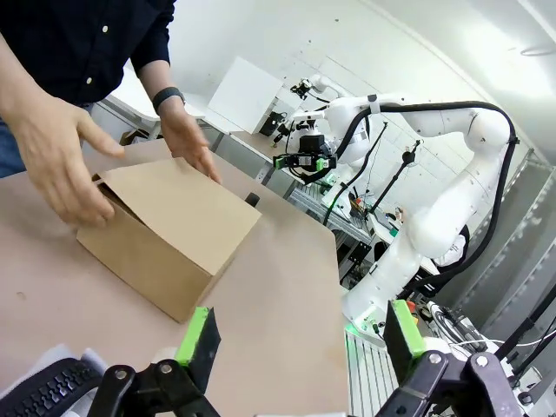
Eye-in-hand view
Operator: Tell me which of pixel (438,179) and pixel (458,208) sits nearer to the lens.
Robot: pixel (458,208)
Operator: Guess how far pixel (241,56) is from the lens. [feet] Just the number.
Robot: 10
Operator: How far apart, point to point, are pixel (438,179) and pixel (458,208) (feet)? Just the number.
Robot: 10
